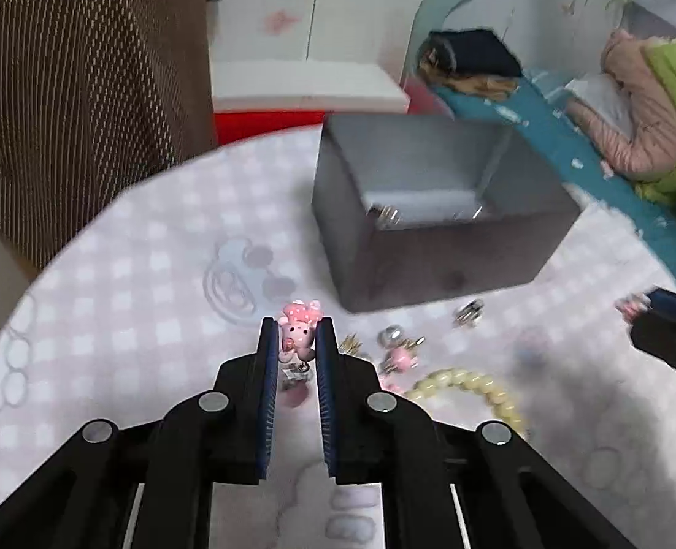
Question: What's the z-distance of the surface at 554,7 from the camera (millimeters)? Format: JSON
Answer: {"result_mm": 1091}

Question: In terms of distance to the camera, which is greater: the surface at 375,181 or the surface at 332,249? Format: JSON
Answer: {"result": "surface at 375,181"}

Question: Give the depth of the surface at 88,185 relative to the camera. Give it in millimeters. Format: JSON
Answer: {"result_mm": 504}

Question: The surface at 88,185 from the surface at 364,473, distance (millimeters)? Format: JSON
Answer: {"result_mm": 623}

